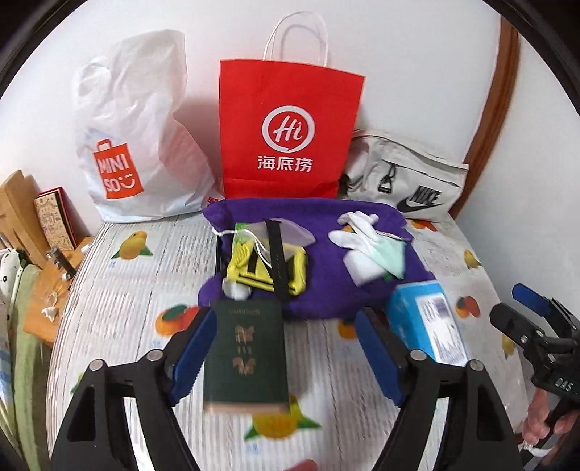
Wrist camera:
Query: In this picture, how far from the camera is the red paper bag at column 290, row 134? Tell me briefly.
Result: It's about 33.0cm away.
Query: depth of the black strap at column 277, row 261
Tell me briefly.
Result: The black strap at column 277, row 261 sits about 29.4cm away.
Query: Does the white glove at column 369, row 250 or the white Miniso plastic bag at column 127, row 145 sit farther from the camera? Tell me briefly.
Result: The white glove is more distant.
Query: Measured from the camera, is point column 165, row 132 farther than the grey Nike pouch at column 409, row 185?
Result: nope
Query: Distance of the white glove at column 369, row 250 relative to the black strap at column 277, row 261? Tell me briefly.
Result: 14.3cm or so.
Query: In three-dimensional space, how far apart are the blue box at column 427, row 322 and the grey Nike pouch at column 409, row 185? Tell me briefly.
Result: Around 29.6cm, point to point.
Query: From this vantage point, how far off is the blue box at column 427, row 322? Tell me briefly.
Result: Approximately 23.3cm.
